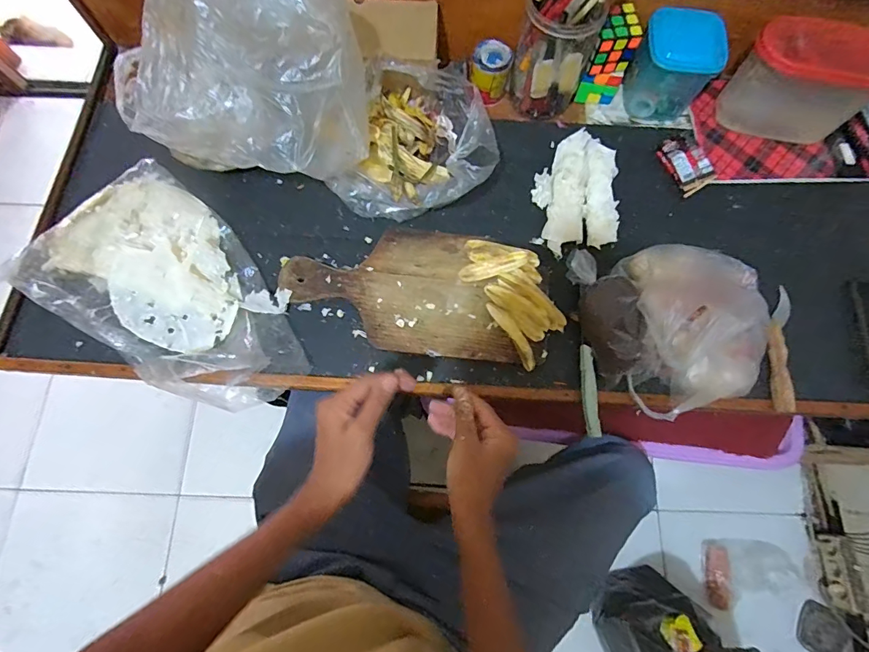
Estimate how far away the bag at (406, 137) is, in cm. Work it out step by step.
Edges: (326, 181), (485, 181)
Actual span across the line of sight ≈ 21.0 cm
Span in pixels = 485 − 326 = 159 px
Focal length ≈ 420 px
Distance = focal length × actual span / span in pixels = 420 × 21.0 / 159 = 55.5 cm
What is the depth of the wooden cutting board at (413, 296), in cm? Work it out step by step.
Edges: (279, 273), (519, 362)
Actual span across the line of sight ≈ 32.9 cm
Span in pixels = √((519 − 279)² + (362 − 273)²) = 256 px
Distance = focal length × actual span / span in pixels = 420 × 32.9 / 256 = 54.0 cm
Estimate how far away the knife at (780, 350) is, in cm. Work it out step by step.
Edges: (779, 286), (785, 413)
Actual span across the line of sight ≈ 15.9 cm
Span in pixels = √((785 − 779)² + (413 − 286)²) = 127 px
Distance = focal length × actual span / span in pixels = 420 × 15.9 / 127 = 52.6 cm
